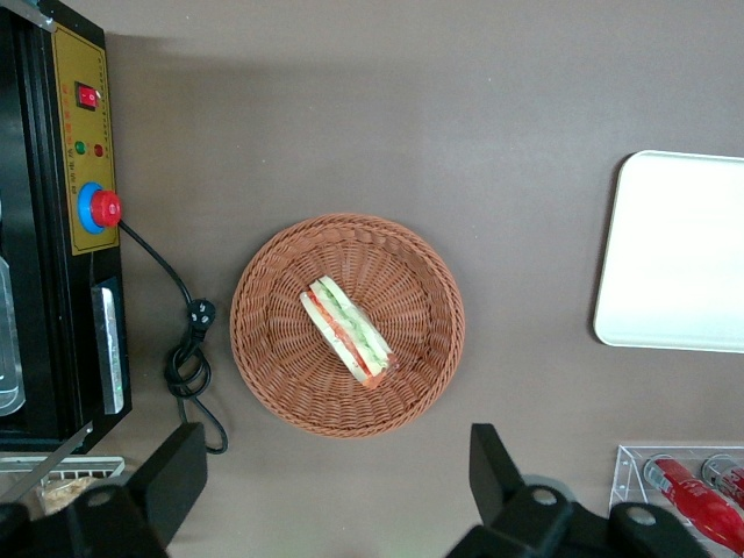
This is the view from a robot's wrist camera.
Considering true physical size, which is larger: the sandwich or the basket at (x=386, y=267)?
basket
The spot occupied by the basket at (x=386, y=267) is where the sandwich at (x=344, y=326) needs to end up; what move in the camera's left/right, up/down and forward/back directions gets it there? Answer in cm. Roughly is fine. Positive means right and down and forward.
+5, -7, +6
